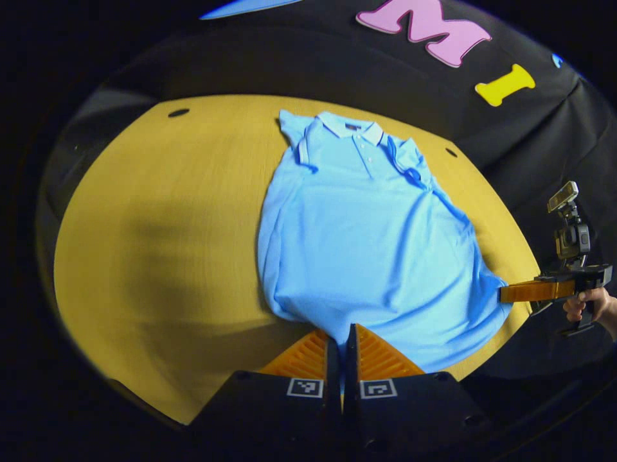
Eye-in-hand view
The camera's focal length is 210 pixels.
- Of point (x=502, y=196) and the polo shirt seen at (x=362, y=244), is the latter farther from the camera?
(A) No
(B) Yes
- (A) No
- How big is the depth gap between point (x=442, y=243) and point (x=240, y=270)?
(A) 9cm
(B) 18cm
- (A) 9cm
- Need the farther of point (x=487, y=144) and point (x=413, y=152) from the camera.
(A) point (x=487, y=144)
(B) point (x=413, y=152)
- (A) point (x=487, y=144)
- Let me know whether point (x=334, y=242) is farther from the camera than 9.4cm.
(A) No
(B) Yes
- (B) Yes
